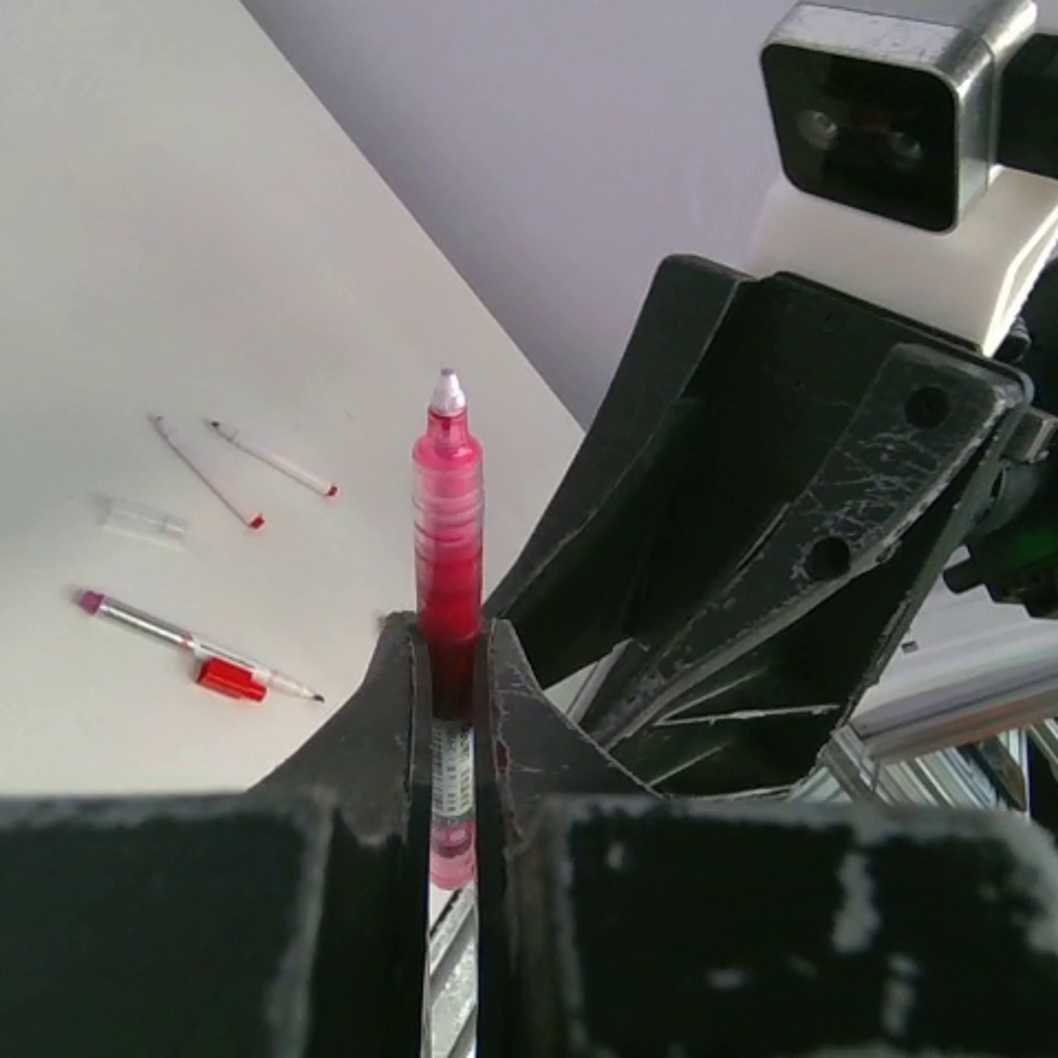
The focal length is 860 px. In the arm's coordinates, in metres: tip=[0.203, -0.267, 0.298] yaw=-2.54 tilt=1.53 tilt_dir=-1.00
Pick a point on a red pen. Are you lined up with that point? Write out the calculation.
Red pen: at (448, 494)
Where the gripper would land if it went straight down: (6, 928)
Offset right in the picture ≈ -0.027 m (as if seen from straight overhead; perspective puts the point's pixel right of the landing spot)
Offset up in the picture ≈ -0.004 m
Picture right, in the arm's axes = (cos(yaw), sin(yaw)) = (cos(-2.54), sin(-2.54)) = (-0.824, -0.566)
Picture up, in the arm's axes = (-sin(yaw), cos(yaw)) = (0.566, -0.824)
Move = offset right · picture right + offset up · picture up = -0.027 · (-0.824, -0.566) + (-0.004) · (0.566, -0.824) = (0.020, 0.019) m
New position = tip + move = (0.203, -0.267) + (0.020, 0.019) = (0.223, -0.248) m
Length of the move = √(0.020² + 0.019²) = 0.028 m
Lined up (within 0.02 m)? 0.028 ≥ 0.02, so no
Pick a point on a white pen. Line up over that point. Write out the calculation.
White pen: at (276, 461)
Where the gripper would land if it went straight down: (6, 928)
Offset right in the picture ≈ 0.074 m
Offset up in the picture ≈ 0.276 m
Picture right, in the arm's axes = (cos(yaw), sin(yaw)) = (cos(-2.54), sin(-2.54)) = (-0.824, -0.566)
Picture up, in the arm's axes = (-sin(yaw), cos(yaw)) = (0.566, -0.824)
Move = offset right · picture right + offset up · picture up = 0.074 · (-0.824, -0.566) + 0.276 · (0.566, -0.824) = (0.095, -0.269) m
New position = tip + move = (0.203, -0.267) + (0.095, -0.269) = (0.298, -0.536) m
Length of the move = √(0.095² + (-0.269)²) = 0.285 m
Lined up already (within 0.02 m)? 0.285 ≥ 0.02, so no
